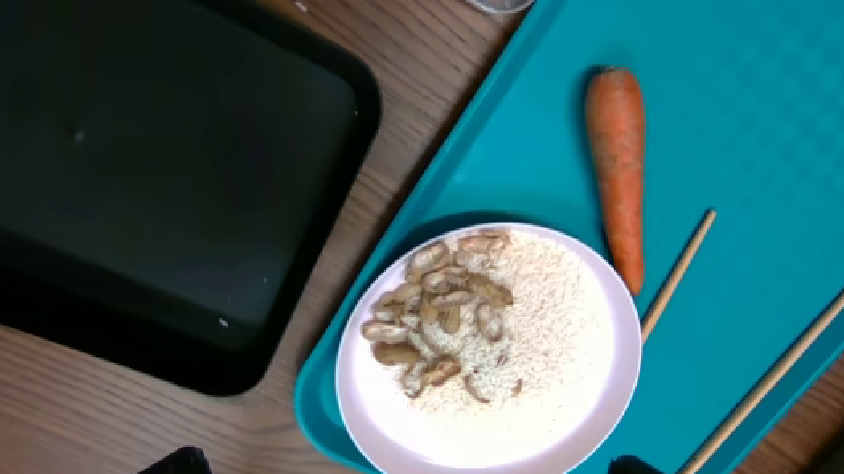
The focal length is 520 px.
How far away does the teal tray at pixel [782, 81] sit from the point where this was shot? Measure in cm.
29.2
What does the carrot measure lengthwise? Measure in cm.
10.6
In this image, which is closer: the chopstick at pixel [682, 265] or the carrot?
carrot
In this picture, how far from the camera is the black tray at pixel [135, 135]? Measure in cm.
26.3
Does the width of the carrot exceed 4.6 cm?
no
